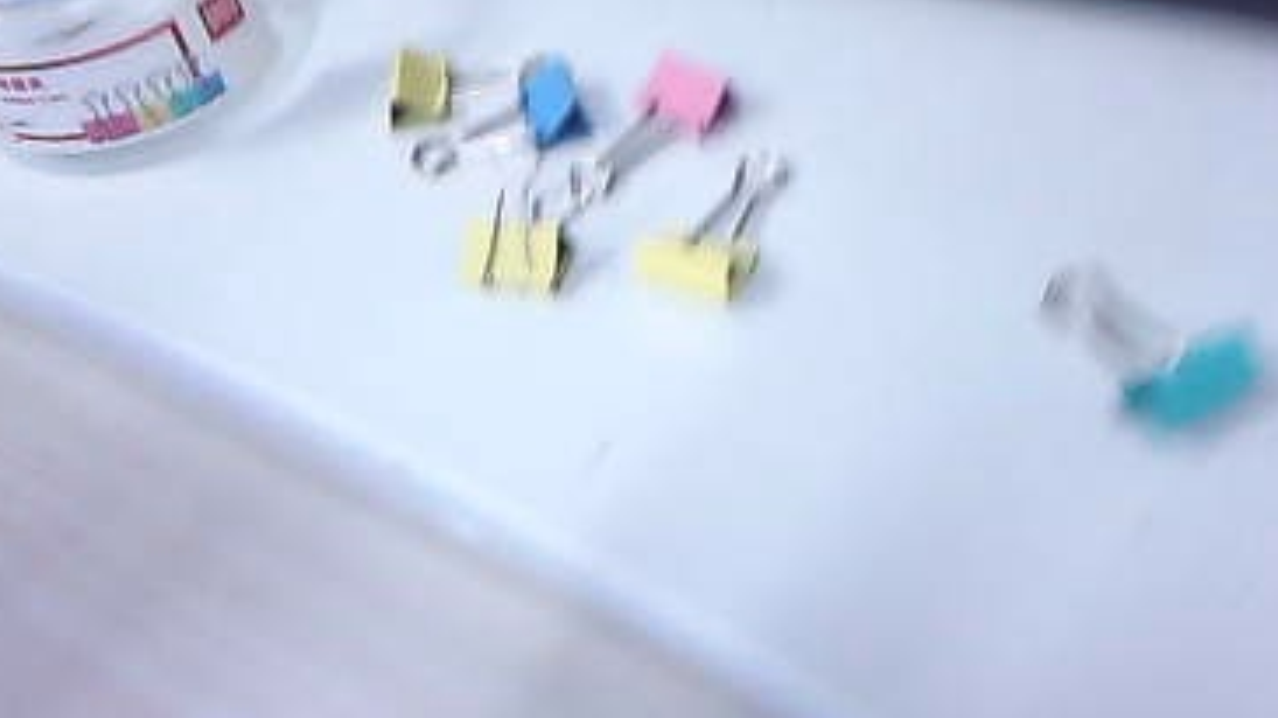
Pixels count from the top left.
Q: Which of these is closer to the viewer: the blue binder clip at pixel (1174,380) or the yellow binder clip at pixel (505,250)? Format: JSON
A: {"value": "blue binder clip"}
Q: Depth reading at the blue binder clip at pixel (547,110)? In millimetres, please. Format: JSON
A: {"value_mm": 426}
